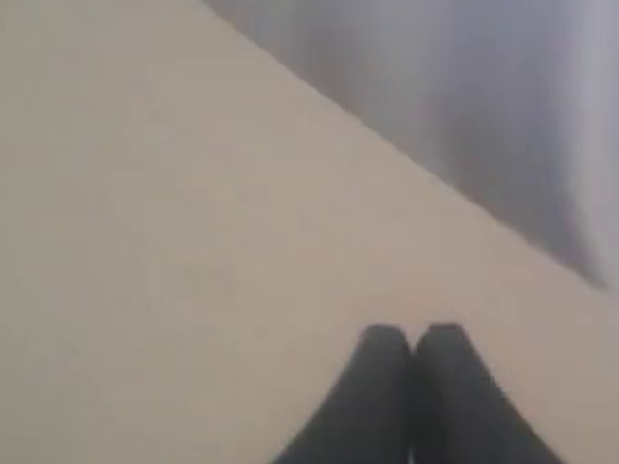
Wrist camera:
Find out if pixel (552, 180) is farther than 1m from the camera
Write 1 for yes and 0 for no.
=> 0
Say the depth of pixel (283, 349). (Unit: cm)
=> 47.8
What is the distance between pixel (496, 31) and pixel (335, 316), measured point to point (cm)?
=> 34.7
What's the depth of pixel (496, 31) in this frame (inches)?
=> 29.9
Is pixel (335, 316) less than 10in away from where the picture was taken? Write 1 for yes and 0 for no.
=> 0
